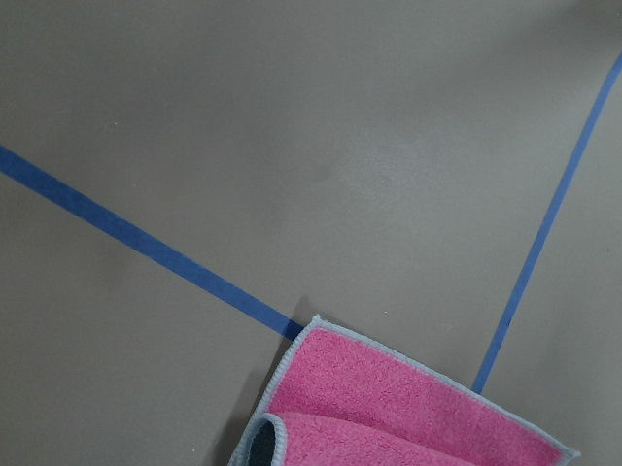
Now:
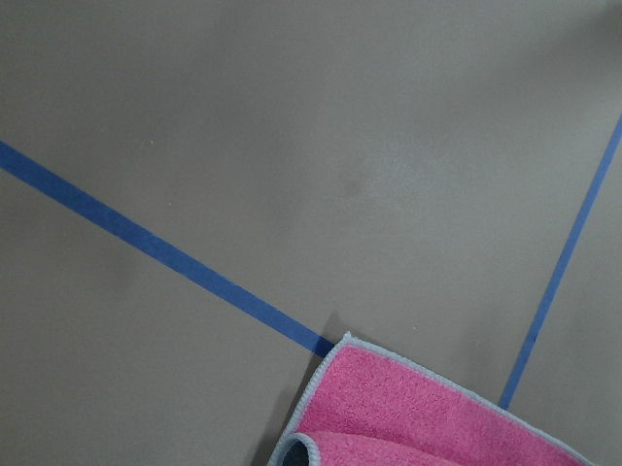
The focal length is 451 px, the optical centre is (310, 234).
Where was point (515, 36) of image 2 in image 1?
[487, 22]
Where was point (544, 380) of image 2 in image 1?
[518, 364]
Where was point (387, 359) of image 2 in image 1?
[358, 343]
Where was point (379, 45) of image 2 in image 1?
[349, 29]
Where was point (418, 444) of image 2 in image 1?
[390, 427]
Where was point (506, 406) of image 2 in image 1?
[480, 390]
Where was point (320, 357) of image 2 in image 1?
[289, 340]
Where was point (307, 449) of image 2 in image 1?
[274, 426]
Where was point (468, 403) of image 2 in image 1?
[441, 387]
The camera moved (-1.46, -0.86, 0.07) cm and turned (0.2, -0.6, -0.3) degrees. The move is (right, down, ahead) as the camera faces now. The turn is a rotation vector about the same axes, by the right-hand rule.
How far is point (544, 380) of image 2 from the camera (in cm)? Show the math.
In image 1: (518, 364)
Lens distortion: small
Corrected for the turn = (518, 364) rotated by (-0.2, 0.6, 0.3) degrees = (523, 367)
Shift in x = 523 − 544 = -21 px
Pixels from centre = 523 − 310 = 213 px
Depth = (focal length × move right − pixels from centre × move ahead) ÷ shift = (451 × (-1.46) − 213 × 0.07) ÷ (-21) = (-658.46 − 14.91) ÷ (-21) = -673.37 ÷ (-21) = 32.1 cm
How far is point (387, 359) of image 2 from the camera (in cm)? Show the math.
In image 1: (358, 343)
Lens distortion: small
Corrected for the turn = (358, 343) rotated by (-0.2, 0.6, 0.3) degrees = (362, 345)
Shift in x = 362 − 387 = -25 px
Pixels from centre = 362 − 310 = 52 px
Depth = (focal length × move right − pixels from centre × move ahead) ÷ shift = (451 × (-1.46) − 52 × 0.07) ÷ (-25) = (-658.46 − 3.64) ÷ (-25) = -662.1 ÷ (-25) = 26.5 cm
